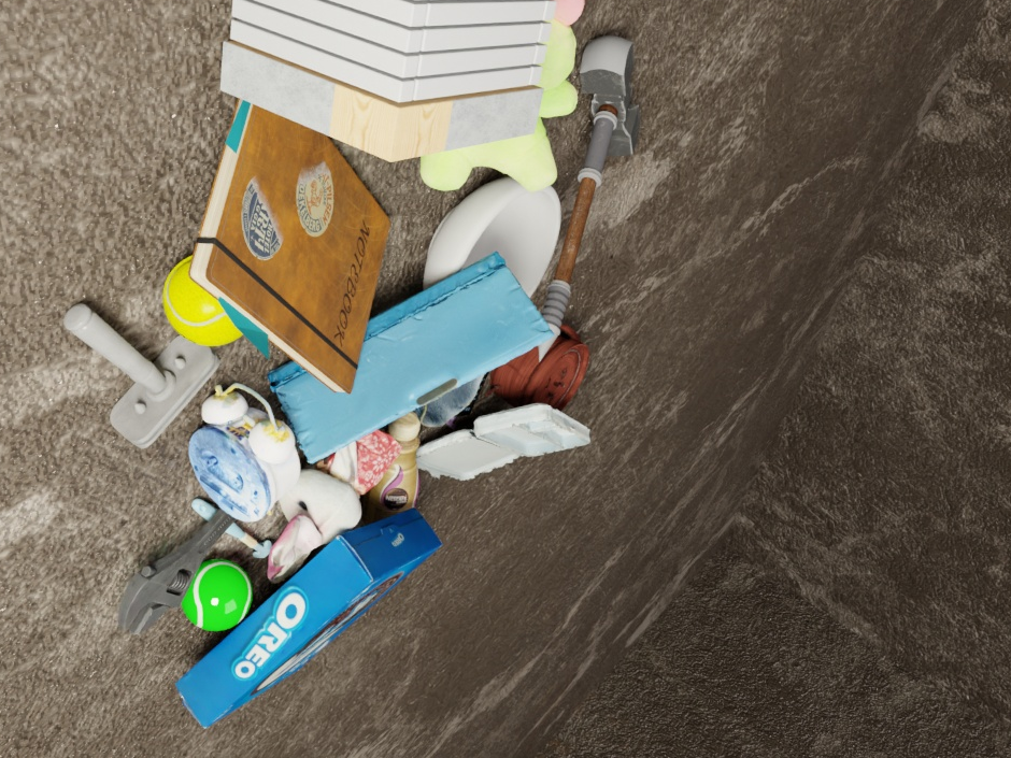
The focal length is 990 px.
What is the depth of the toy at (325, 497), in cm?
93.2
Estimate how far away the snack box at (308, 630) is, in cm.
99.2
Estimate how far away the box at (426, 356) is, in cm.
84.9
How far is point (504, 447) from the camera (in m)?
1.163
